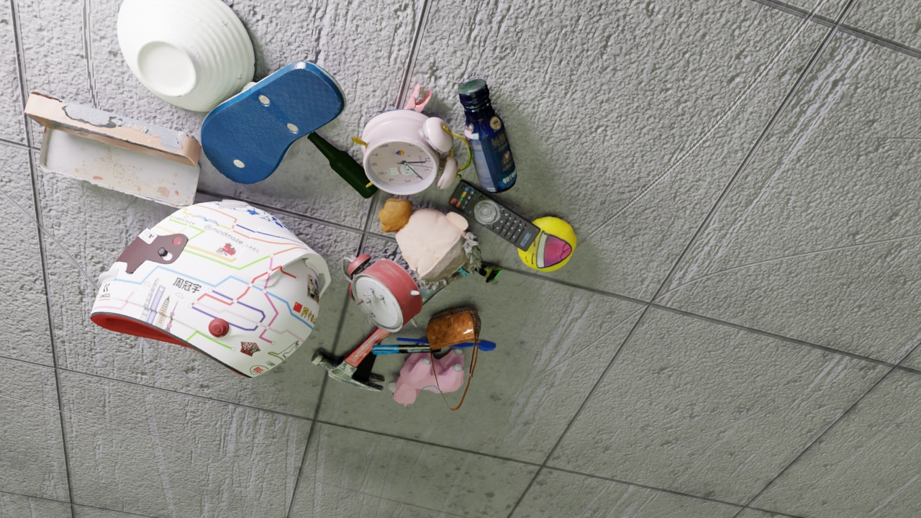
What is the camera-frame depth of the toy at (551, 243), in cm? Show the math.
Opposite edges: (561, 219), (536, 270)
Physical span across the line of sight ~ 8.9 cm
Span in pixels = sqrt((561 - 536)**2 + (270 - 219)**2) = 57 px
Focal length ~ 660 px
Depth = focal length * physical span / span in pixels = 660 * 8.9 / 57 = 103.1 cm
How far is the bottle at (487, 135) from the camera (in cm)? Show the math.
Opposite edges: (467, 81), (504, 191)
Physical span across the line of sight ~ 16.0 cm
Span in pixels = sqrt((504 - 467)**2 + (191 - 81)**2) = 116 px
Depth = focal length * physical span / span in pixels = 660 * 16.0 / 116 = 91.0 cm
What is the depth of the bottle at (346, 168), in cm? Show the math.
Opposite edges: (310, 133), (374, 193)
Physical span across the line of sight ~ 12.7 cm
Span in pixels = sqrt((374 - 310)**2 + (193 - 133)**2) = 88 px
Depth = focal length * physical span / span in pixels = 660 * 12.7 / 88 = 95.2 cm
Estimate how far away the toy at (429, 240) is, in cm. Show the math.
Opposite edges: (381, 226), (468, 226)
Physical span across the line of sight ~ 13.3 cm
Span in pixels = 468 - 381 = 87 px
Depth = focal length * physical span / span in pixels = 660 * 13.3 / 87 = 100.9 cm
